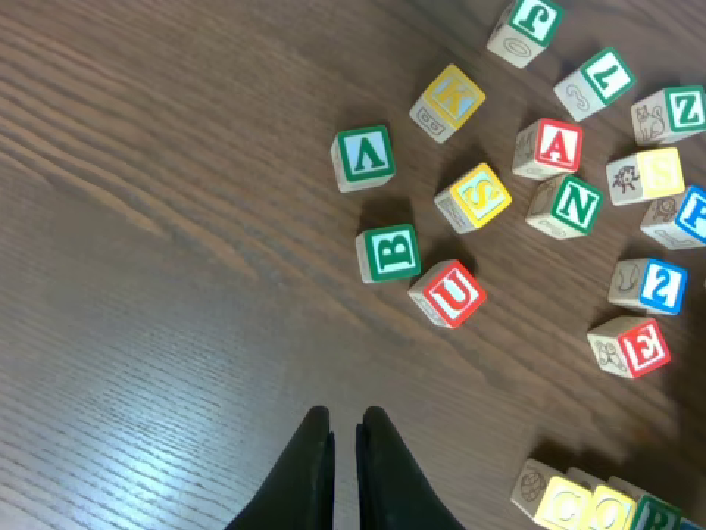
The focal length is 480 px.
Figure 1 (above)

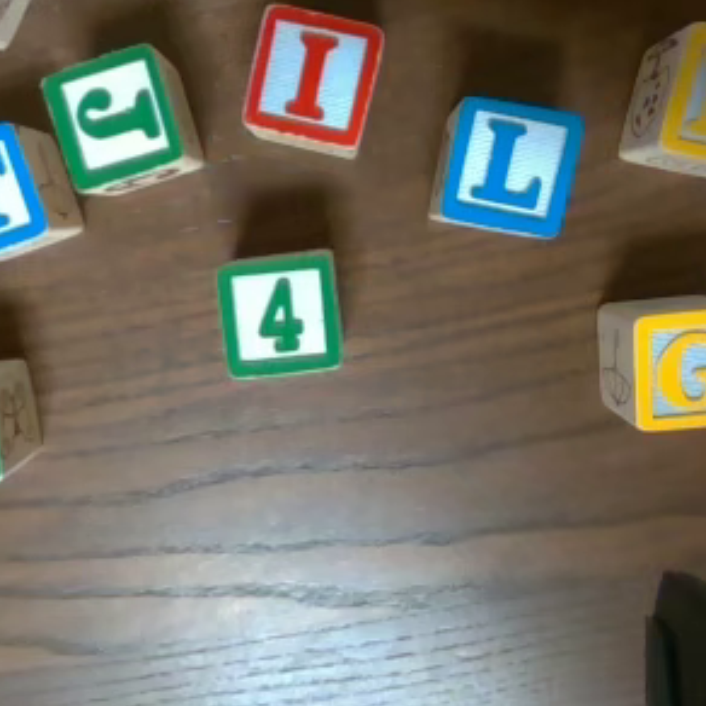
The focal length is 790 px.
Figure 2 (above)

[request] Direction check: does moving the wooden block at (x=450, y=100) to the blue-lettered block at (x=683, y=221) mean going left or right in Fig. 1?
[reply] right
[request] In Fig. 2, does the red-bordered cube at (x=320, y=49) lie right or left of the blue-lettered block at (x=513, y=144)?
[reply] left
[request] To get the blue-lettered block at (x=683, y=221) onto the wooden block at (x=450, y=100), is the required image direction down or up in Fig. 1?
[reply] up
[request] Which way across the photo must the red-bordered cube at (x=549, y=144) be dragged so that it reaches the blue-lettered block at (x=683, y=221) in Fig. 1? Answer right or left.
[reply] right
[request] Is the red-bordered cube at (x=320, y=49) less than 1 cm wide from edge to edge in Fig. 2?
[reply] No.
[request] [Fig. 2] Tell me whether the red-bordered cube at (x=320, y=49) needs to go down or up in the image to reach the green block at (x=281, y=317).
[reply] down
